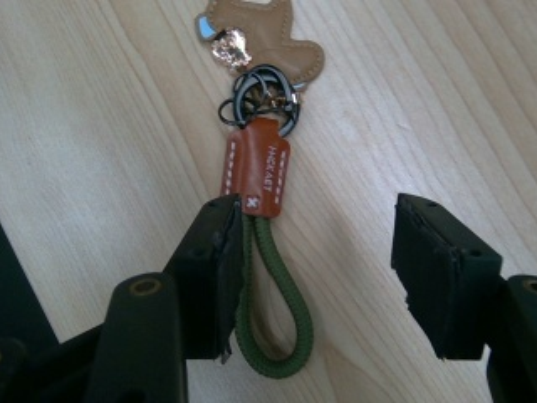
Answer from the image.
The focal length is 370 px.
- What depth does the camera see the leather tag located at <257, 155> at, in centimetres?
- Around 14.4 centimetres.
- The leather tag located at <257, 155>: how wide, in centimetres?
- About 2.4 centimetres, judging by the image.
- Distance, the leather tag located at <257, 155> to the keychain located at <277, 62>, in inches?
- About 1.6 inches apart.
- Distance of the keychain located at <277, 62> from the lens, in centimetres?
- I'd say 15.3 centimetres.
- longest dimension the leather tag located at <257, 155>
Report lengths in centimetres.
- Around 3.8 centimetres long.
